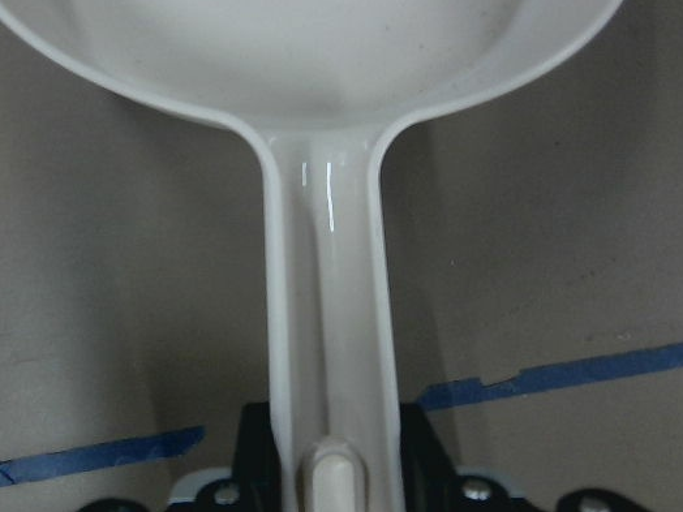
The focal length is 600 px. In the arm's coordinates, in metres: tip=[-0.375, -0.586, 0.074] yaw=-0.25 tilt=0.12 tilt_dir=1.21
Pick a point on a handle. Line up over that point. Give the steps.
Handle: pixel (331, 352)
Going straight down, the gripper lands at: (332, 444)
Gap right in the image ≈ 0.001 m
Gap up in the image ≈ 0.024 m
Image right, in the arm's axes = (cos(yaw), sin(yaw)) = (cos(-0.25), sin(-0.25)) = (0.969, -0.247)
Image up, in the arm's axes = (-sin(yaw), cos(yaw)) = (0.247, 0.969)
Move = gap right · image right + gap up · image up = 0.001 · (0.969, -0.247) + 0.024 · (0.247, 0.969) = (0.007, 0.023) m
Target = tip + move = (-0.375, -0.586) + (0.007, 0.023) = (-0.368, -0.563) m
Length of the move = √(0.007² + 0.023²) = 0.024 m
Lined up before moving (within 0.02 m)? 0.024 ≥ 0.02, so no
